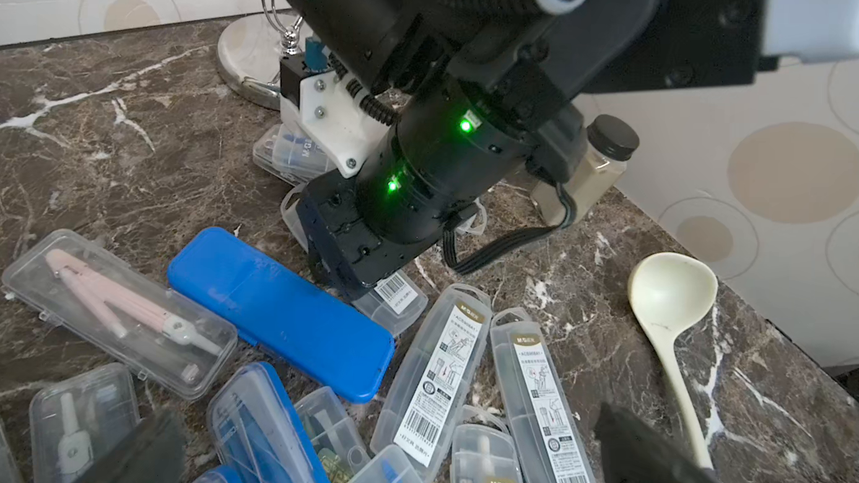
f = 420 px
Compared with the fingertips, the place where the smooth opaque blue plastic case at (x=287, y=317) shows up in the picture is higher.
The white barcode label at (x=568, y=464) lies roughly 0.233 m from the fingertips.
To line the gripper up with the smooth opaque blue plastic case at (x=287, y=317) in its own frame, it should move 0.066 m to the left and 0.103 m down.
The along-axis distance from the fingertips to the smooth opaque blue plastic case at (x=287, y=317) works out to 0.149 m.
